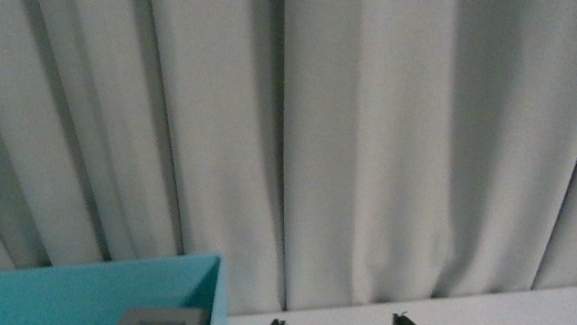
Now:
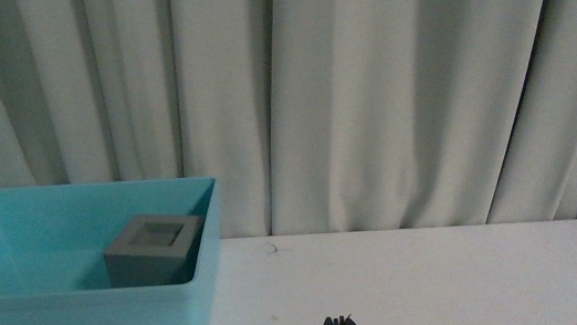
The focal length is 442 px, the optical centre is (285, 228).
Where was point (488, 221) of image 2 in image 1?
[533, 287]
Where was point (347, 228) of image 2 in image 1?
[372, 299]
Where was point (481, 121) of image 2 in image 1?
[531, 181]
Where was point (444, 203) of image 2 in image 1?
[485, 269]
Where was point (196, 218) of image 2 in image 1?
[199, 312]
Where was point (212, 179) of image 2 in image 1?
[217, 258]
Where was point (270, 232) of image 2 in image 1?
[284, 307]
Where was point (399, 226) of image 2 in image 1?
[431, 294]
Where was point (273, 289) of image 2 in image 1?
out of view
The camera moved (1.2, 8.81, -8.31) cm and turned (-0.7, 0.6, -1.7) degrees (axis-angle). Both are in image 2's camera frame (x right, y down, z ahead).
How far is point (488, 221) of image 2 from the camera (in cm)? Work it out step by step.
Match in image 1: (533, 287)
Lens distortion: small
Corrected for the turn = (533, 287) rotated by (0.7, -0.6, 1.7) degrees = (525, 288)
Parallax in y = 288 - 221 = 67 px
Pixels from centre = 288 - 228 = 60 px
Depth = (focal length * move down - pixels from centre * move ahead) / parallax = (442 * 8.81 - 60 * (-8.31)) / 67 = (3894.02 - (-498.6)) / 67 = 4392.62 / 67 = 65.6 cm
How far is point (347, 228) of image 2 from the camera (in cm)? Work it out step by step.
Match in image 1: (372, 299)
Lens distortion: small
Corrected for the turn = (372, 299) rotated by (0.7, -0.6, 1.7) degrees = (365, 296)
Parallax in y = 296 - 228 = 68 px
Pixels from centre = 296 - 228 = 68 px
Depth = (focal length * move down - pixels from centre * move ahead) / parallax = (442 * 8.81 - 68 * (-8.31)) / 68 = (3894.02 - (-565.08)) / 68 = 4459.1 / 68 = 65.6 cm
